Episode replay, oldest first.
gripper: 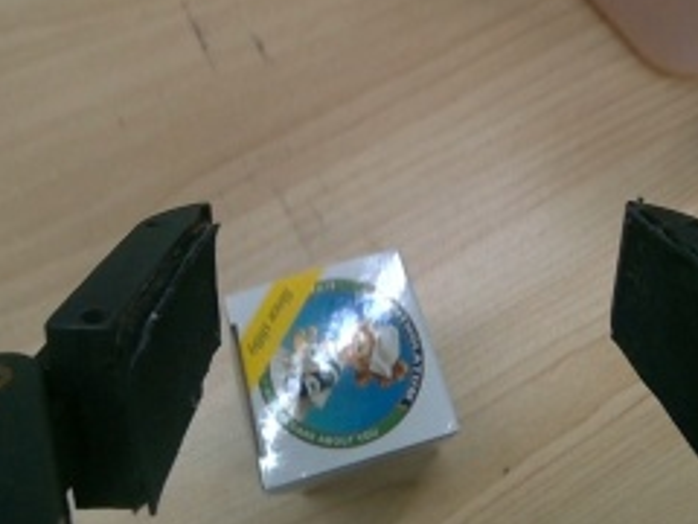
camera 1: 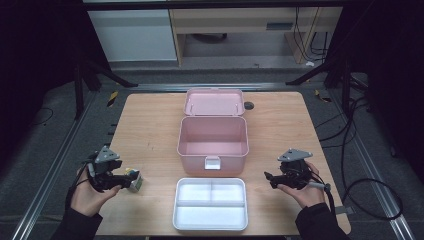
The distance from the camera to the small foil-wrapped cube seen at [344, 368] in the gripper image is 14.3 cm.
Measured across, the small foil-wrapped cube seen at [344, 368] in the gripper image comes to 4.1 cm.
